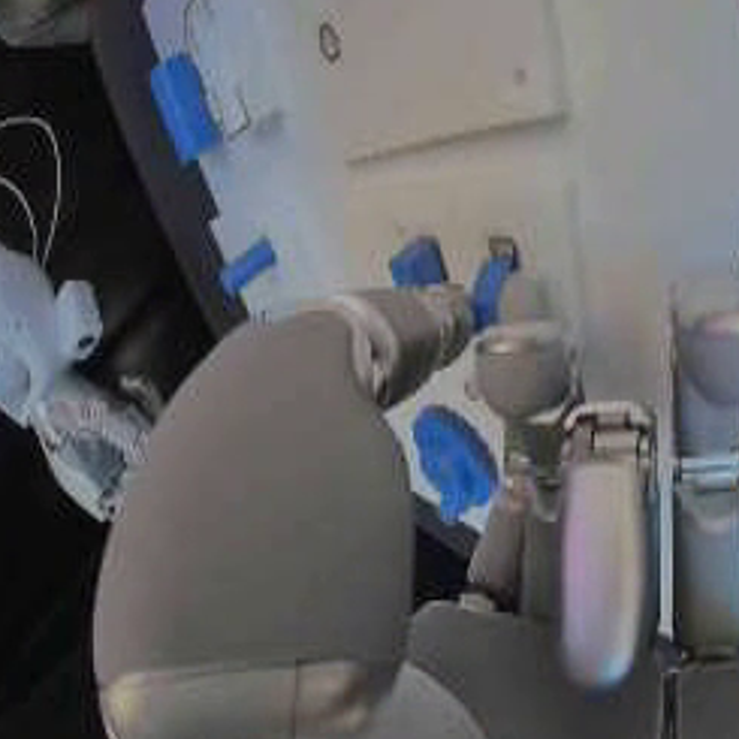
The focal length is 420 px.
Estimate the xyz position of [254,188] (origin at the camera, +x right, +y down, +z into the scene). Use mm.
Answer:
(-83, -100, 275)

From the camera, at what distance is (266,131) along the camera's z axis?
22.5 cm

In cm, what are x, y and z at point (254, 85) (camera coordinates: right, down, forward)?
(-6.4, -11.7, 19.4)

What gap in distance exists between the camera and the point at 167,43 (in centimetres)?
27.5

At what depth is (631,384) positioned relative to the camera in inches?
4.96

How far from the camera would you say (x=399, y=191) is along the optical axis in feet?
0.526

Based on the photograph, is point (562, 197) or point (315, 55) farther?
point (315, 55)

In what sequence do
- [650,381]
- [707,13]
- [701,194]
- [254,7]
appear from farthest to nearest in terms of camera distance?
[254,7] > [650,381] > [701,194] > [707,13]

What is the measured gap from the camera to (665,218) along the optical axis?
9.0cm

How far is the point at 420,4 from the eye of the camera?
0.107 m

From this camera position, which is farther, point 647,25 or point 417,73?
point 417,73

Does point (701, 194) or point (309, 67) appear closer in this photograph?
point (701, 194)

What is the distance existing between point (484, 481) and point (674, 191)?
0.515 ft

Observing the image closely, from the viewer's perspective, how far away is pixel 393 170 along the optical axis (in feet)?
0.532

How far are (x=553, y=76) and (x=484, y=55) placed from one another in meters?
0.022

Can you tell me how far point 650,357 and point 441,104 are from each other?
0.097m

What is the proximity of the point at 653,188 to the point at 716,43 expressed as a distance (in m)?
0.037

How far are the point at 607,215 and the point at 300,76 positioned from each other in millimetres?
142

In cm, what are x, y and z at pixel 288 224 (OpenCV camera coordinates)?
(-5.4, -7.4, 25.9)

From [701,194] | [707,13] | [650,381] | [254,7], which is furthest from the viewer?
[254,7]

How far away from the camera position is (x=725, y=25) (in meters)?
0.055

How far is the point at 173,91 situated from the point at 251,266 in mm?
118

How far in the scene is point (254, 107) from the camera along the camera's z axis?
7.78 inches
